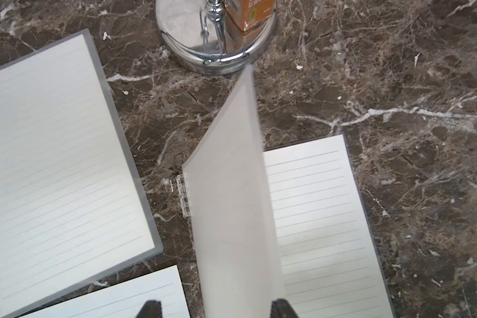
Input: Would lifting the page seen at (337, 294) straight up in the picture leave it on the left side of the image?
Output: no
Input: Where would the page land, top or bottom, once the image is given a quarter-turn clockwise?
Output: bottom
